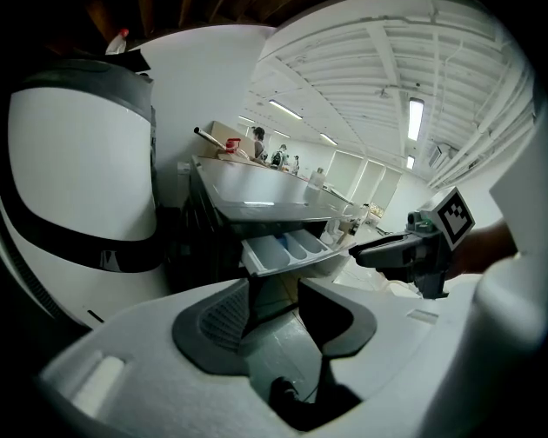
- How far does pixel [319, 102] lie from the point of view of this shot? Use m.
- Approximately 2.50 m
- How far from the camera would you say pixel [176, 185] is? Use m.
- Approximately 1.26 m
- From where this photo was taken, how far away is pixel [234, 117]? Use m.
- Approximately 1.25 m
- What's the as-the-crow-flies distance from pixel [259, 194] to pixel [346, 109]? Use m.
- Approximately 3.82 m
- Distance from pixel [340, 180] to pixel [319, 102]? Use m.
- Approximately 3.63 m
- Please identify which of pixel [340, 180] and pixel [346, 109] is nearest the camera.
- Pixel [346, 109]
